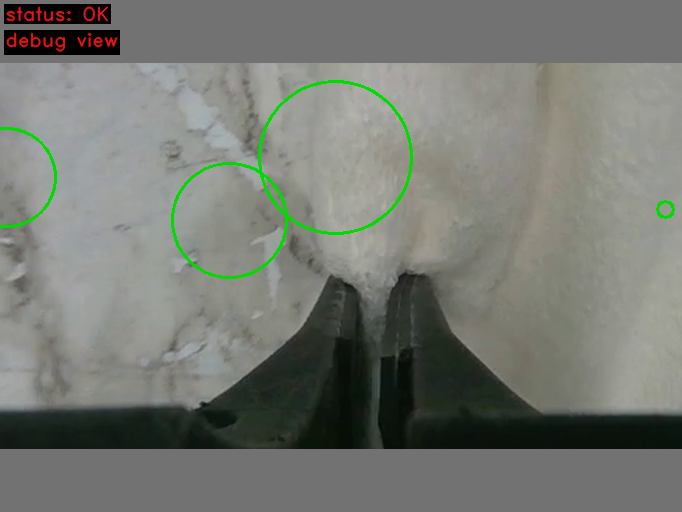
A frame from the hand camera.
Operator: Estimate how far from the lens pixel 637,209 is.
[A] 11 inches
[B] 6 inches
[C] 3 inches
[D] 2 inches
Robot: [B]
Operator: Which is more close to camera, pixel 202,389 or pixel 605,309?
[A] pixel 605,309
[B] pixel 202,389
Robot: [A]
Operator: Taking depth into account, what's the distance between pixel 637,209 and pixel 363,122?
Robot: 3 inches
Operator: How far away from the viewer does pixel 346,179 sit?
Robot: 5 inches
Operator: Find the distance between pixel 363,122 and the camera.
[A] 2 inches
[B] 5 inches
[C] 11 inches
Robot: [B]
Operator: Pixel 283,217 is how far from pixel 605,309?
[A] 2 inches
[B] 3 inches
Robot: [B]
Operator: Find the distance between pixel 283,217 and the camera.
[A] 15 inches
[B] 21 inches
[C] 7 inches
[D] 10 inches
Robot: [C]
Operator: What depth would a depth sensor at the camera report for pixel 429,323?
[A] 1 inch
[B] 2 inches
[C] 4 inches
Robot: [C]
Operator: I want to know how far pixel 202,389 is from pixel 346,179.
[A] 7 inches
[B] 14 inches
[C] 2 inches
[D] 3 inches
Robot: [D]
